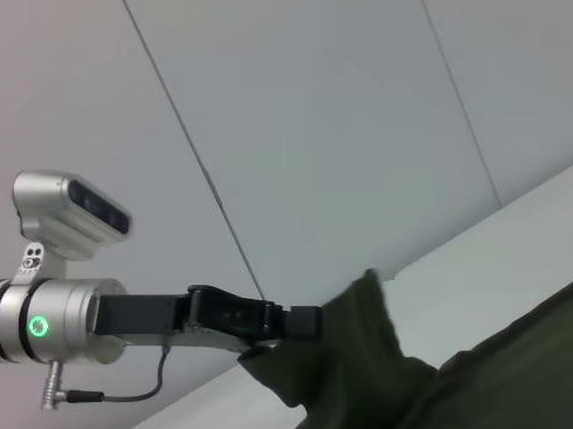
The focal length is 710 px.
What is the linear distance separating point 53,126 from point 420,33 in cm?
49.5

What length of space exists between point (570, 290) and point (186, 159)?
46.0 centimetres

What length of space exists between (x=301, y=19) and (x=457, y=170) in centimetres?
30.3

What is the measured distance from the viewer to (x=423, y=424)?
502 millimetres

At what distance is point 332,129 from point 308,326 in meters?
0.508

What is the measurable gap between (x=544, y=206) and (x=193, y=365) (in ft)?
1.616

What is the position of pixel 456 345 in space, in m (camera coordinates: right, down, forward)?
(0.152, 0.117, 0.628)

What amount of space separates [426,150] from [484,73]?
148 mm

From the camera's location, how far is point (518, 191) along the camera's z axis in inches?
40.87

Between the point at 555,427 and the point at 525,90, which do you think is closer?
the point at 555,427

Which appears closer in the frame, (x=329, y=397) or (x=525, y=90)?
(x=329, y=397)

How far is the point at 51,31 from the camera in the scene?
2.632ft

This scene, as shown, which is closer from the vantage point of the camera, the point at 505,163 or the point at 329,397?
the point at 329,397

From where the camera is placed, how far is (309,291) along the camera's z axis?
911 millimetres

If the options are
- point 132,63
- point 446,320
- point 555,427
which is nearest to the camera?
point 555,427

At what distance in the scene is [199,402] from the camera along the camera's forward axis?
2.591 ft

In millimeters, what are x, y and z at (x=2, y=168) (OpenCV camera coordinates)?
(-302, -49, 784)

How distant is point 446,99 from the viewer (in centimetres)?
99.0

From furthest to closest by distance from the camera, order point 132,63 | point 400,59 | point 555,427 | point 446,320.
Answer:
point 400,59
point 132,63
point 446,320
point 555,427

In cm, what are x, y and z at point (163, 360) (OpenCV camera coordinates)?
(-13.8, 16.6, 81.2)

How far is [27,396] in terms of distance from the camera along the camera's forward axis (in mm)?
790

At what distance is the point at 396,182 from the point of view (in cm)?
96.0

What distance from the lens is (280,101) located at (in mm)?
899
